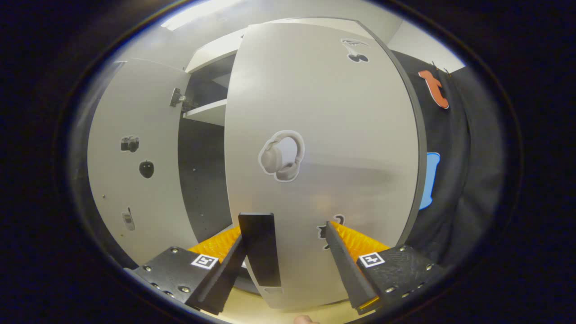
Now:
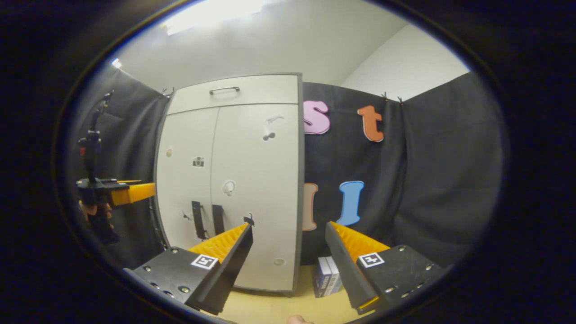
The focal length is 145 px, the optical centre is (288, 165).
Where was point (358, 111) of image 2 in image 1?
[419, 74]
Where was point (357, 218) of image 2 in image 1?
[430, 201]
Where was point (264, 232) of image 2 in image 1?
hidden
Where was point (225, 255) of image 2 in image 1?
on the gripper
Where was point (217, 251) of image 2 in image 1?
on the gripper
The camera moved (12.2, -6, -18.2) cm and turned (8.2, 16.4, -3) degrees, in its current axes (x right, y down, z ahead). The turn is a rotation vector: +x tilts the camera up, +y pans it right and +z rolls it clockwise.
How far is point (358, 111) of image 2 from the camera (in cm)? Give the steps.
Same point in image 1: (419, 74)
Lens distortion: too large to triangulate
Estimated depth: about 78.2 cm
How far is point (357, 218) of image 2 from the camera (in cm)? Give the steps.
Same point in image 1: (430, 201)
Lens distortion: too large to triangulate
Estimated depth: about 75.3 cm
